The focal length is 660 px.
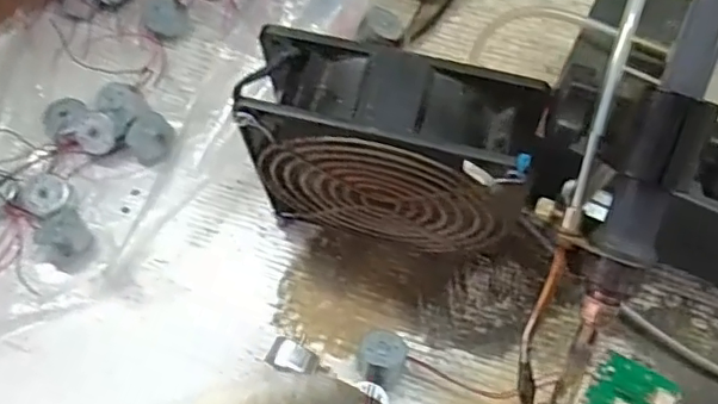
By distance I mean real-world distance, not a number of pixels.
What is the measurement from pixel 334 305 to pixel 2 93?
0.233 m

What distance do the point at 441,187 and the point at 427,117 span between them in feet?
0.105

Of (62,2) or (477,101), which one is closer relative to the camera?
(477,101)

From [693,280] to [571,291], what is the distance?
0.211 feet

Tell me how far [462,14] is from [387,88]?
183mm

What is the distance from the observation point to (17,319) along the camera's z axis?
0.343m

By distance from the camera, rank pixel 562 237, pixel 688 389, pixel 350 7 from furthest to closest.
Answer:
pixel 350 7, pixel 688 389, pixel 562 237

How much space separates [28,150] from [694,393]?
376 mm

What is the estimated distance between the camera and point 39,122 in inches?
15.06

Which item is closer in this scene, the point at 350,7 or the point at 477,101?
the point at 477,101

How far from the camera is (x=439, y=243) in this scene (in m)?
0.330

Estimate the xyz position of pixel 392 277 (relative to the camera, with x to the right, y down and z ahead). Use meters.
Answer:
(0.018, 0.040, 0.352)

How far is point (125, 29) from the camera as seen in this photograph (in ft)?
1.330

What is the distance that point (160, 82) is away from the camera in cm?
39.7

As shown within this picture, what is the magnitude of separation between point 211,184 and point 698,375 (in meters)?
0.272

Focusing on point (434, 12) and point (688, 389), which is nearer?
point (688, 389)

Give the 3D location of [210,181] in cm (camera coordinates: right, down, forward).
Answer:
(-8.1, -1.1, 36.7)

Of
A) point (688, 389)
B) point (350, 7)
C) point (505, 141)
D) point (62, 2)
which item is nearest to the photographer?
point (505, 141)

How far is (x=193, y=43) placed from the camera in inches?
16.03

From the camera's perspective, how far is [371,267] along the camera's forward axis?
1.163 feet

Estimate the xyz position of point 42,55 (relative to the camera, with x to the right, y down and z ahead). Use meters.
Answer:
(-0.188, -0.087, 0.399)

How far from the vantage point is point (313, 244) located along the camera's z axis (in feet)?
1.178

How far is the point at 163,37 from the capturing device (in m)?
0.410
